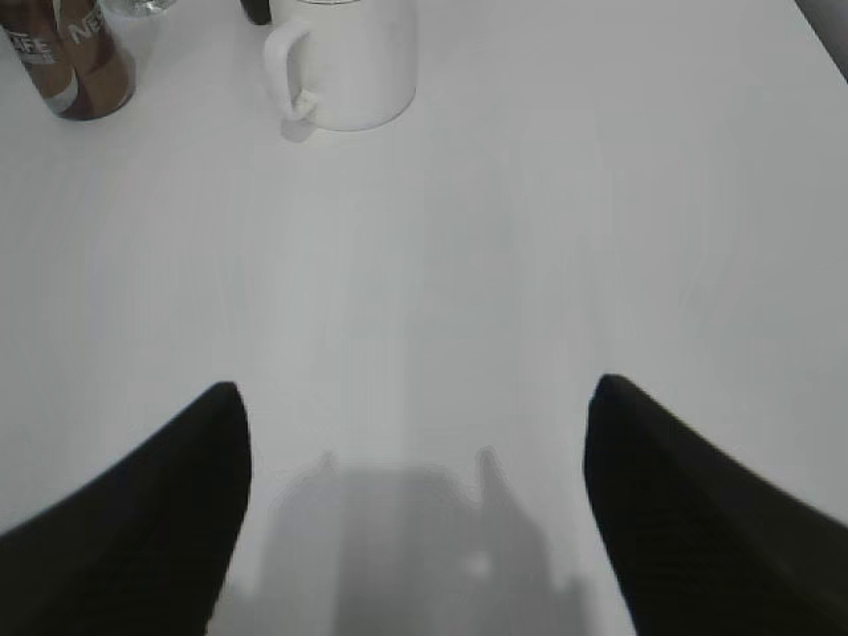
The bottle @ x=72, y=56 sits 38 centimeters from the gripper's fingertips.
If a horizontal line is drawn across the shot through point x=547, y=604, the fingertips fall above it.
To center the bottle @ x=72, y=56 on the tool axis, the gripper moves 20 centimeters left and 4 centimeters up.
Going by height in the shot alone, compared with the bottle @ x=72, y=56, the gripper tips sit lower.
